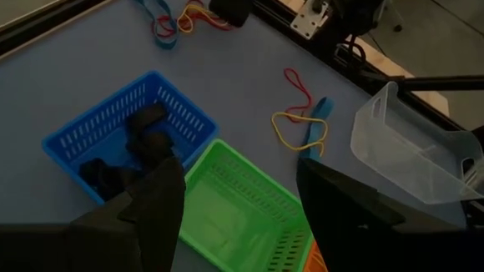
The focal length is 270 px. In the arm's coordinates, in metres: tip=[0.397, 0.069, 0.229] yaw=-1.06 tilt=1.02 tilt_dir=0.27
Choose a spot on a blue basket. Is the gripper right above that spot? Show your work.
Blue basket: pixel (129, 139)
Spot straight below the gripper: (150, 262)
Error right in the image ≈ -0.047 m
Error up in the image ≈ 0.128 m
Image right, in the arm's axes = (cos(yaw), sin(yaw)) = (cos(-1.06), sin(-1.06)) = (0.489, -0.872)
Image up, in the arm's axes = (-sin(yaw), cos(yaw)) = (0.872, 0.489)
Move = error right × image right + error up × image up = -0.047 × (0.489, -0.872) + 0.128 × (0.872, 0.489) = (0.089, 0.104) m
Goal = tip + move = (0.397, 0.069) + (0.089, 0.104) = (0.486, 0.173) m
Distance to move = √(0.089² + 0.104²) = 0.137 m
Lined up (within 0.02 m)? 0.137 ≥ 0.02, so no
